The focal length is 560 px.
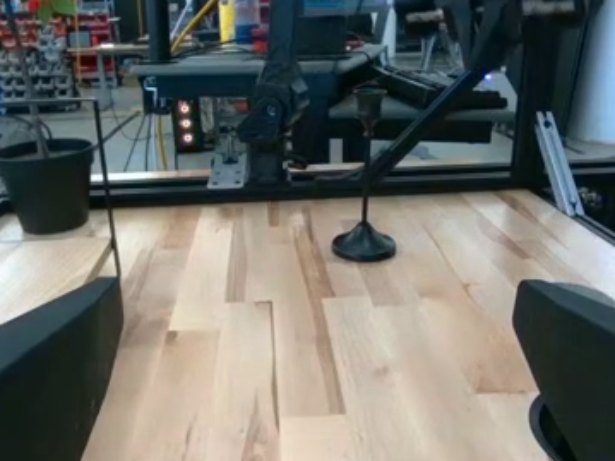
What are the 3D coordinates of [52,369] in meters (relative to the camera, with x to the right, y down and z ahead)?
(-0.037, 0.020, 0.078)

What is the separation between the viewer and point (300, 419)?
340 mm

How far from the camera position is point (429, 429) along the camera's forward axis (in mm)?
333

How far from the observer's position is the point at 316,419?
1.117 ft

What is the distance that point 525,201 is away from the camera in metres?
0.68

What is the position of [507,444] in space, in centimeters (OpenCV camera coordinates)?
(11.1, 11.9, 32.1)

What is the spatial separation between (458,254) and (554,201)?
8.06 inches

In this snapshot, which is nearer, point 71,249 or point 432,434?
point 432,434

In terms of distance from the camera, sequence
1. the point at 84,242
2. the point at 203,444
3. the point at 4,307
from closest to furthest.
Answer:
1. the point at 203,444
2. the point at 4,307
3. the point at 84,242

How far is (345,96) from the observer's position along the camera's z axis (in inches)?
37.90

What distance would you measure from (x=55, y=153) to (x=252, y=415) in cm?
46.6

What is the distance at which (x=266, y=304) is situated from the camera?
18.30 inches

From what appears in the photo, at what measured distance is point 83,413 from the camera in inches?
3.48

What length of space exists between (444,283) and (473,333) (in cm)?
7.7

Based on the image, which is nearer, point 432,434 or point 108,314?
point 108,314

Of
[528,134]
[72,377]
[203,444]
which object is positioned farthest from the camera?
[528,134]

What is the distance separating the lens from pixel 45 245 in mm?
548

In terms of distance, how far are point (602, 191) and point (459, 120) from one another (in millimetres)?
220

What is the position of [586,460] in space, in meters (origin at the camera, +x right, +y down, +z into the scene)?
(0.045, 0.037, 0.093)

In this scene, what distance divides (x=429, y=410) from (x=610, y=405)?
0.904 feet

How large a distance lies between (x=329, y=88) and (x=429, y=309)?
1.803 feet

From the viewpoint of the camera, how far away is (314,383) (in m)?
0.37

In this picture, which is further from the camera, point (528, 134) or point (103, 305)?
point (528, 134)
